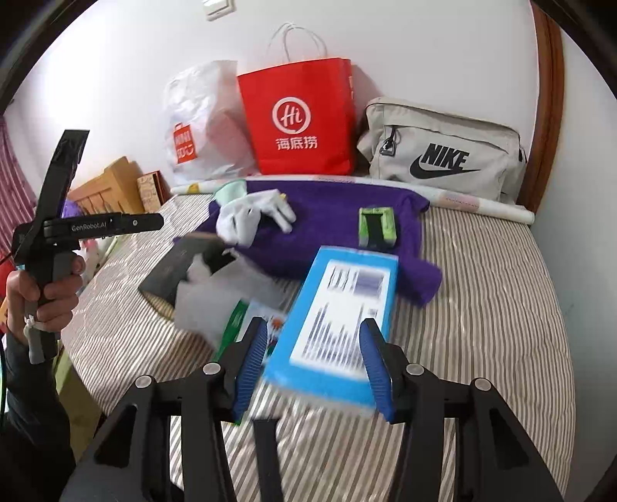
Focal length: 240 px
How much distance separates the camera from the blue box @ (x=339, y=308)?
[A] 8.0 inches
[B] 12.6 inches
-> A
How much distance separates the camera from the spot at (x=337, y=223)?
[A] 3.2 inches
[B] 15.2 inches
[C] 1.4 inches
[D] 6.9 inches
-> B
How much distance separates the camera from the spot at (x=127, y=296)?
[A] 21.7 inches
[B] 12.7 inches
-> B
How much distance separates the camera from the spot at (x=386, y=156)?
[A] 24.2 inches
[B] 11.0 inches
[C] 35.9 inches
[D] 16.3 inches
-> D
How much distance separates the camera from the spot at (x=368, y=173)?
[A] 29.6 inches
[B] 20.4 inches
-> B
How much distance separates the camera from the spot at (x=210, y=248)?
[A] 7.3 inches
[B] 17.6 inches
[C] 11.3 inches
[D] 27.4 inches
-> C
